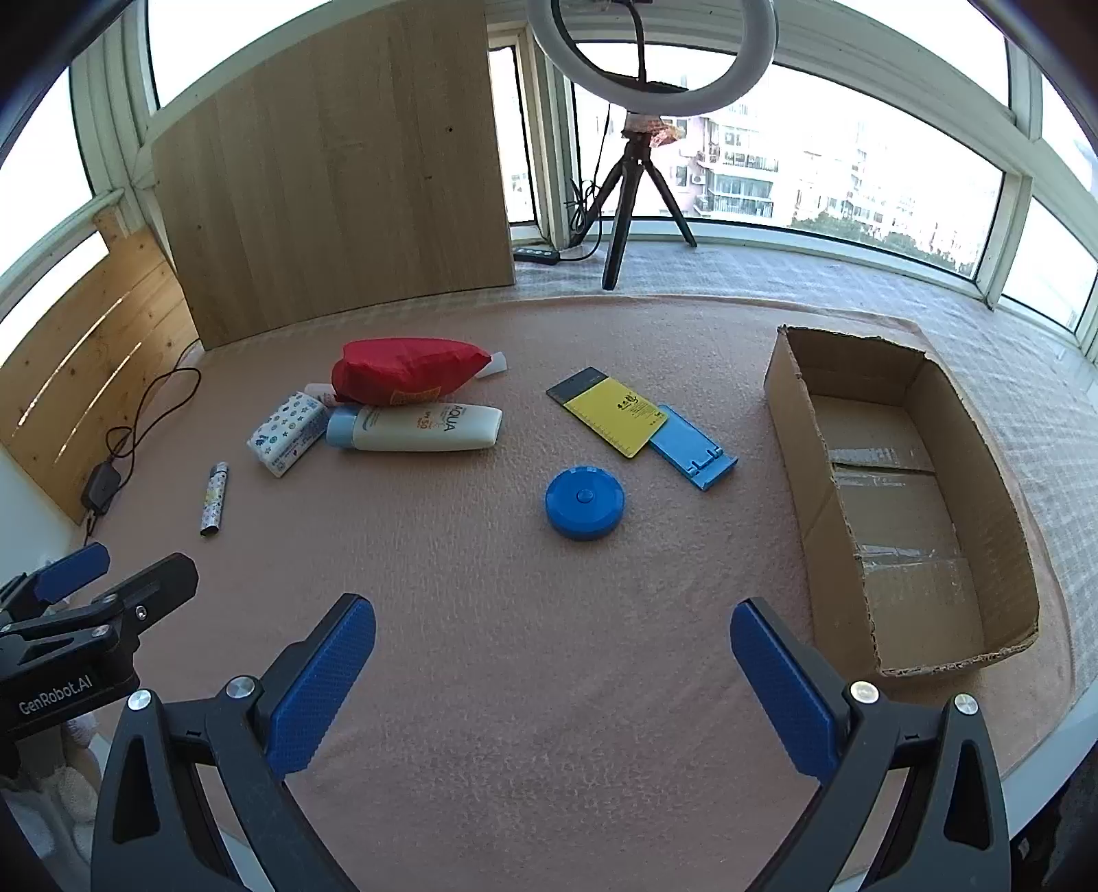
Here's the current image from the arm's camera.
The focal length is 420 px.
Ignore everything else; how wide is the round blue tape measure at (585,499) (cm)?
Around 4.9 centimeters across.
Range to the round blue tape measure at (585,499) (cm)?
26.3 centimeters from the camera.
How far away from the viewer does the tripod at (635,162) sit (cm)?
I'd estimate 38.6 centimeters.
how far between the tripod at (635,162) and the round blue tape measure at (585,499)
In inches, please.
It's about 16.0 inches.
